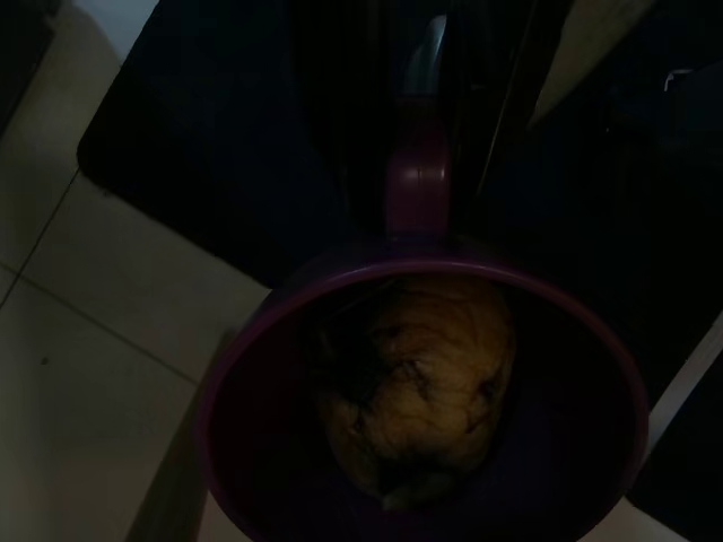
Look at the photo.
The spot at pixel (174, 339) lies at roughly 59 cm from the camera.
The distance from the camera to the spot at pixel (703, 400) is 64 cm.
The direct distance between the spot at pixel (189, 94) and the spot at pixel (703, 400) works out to 83 cm.
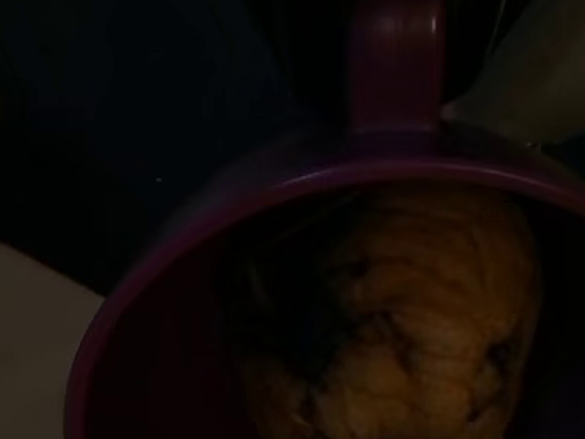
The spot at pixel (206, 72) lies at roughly 56 cm from the camera.
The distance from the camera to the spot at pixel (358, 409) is 13 cm.
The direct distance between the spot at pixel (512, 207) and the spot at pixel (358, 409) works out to 5 cm.
